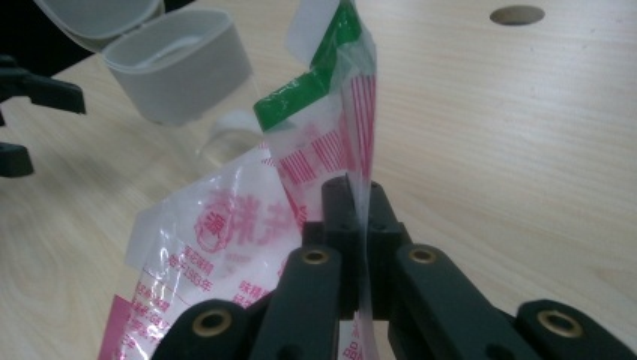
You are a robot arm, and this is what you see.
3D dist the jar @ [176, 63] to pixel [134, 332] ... 15.5 centimeters
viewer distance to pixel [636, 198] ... 17.9 centimeters
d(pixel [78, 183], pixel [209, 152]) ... 12.9 centimeters
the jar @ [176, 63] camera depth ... 17.8 centimeters
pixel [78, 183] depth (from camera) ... 30.0 centimeters
